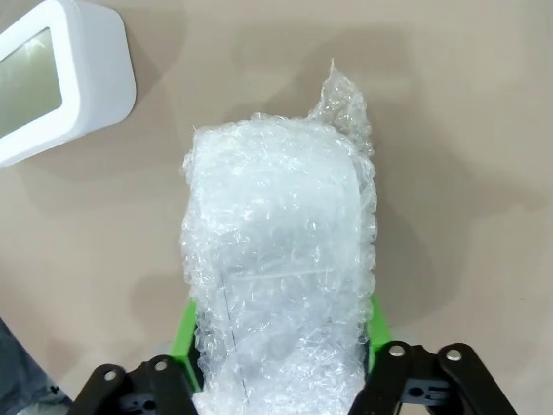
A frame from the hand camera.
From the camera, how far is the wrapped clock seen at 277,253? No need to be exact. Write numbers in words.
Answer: Ten centimetres.
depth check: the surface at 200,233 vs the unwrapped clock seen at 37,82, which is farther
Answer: The unwrapped clock seen at 37,82.
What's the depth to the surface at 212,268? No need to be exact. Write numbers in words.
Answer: Ten centimetres.
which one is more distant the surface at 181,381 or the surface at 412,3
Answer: The surface at 412,3.
